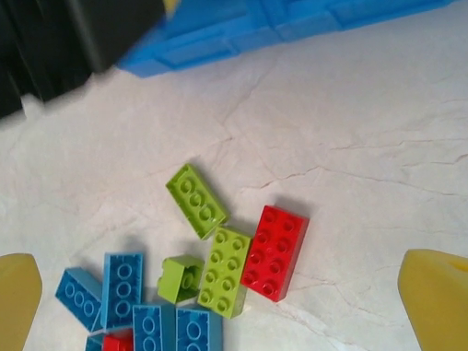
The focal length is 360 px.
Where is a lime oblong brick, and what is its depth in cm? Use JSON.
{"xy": [178, 284], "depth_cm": 28.9}
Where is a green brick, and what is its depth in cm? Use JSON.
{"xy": [201, 206], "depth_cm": 31.8}
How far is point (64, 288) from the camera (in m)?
0.369
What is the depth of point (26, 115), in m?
0.501
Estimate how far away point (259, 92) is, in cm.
32.2
